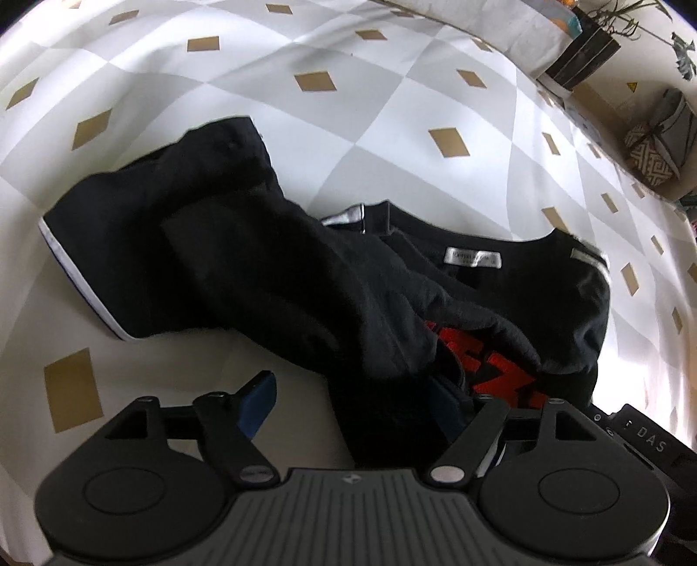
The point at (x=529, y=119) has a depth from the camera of 413 millimeters.
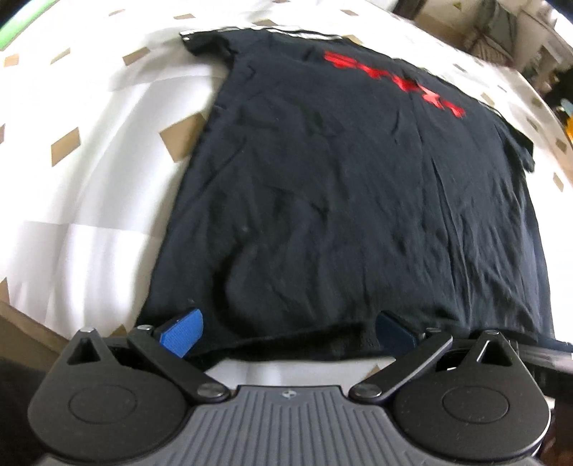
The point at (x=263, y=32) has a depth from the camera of 278 millimeters.
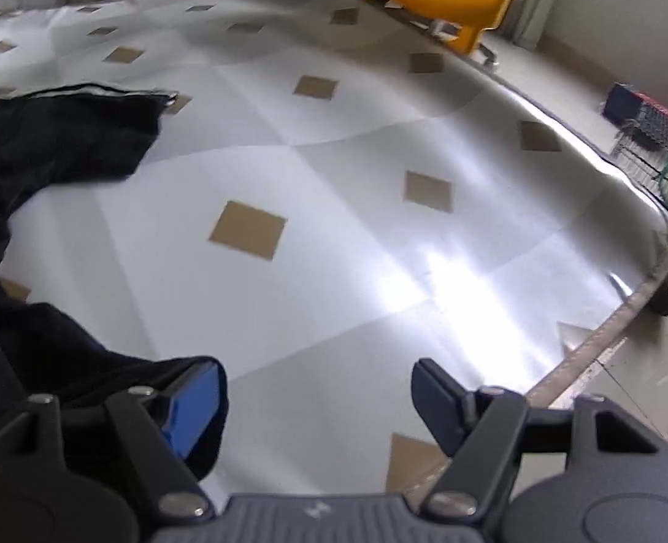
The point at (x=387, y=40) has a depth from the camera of 580 millimeters.
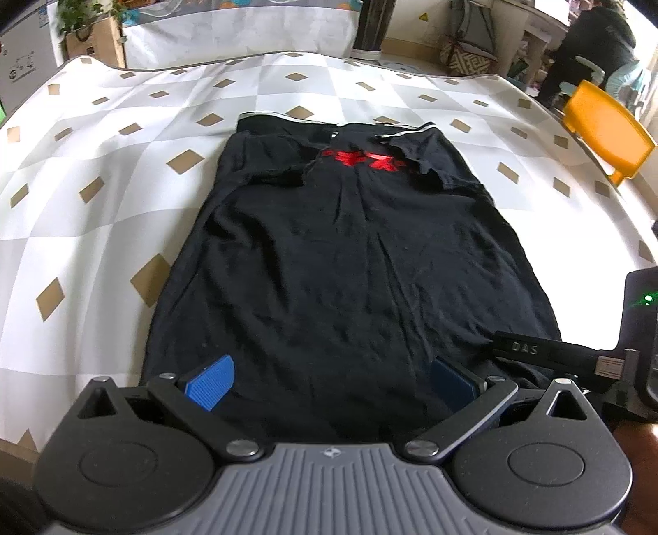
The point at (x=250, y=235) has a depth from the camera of 297 millimeters.
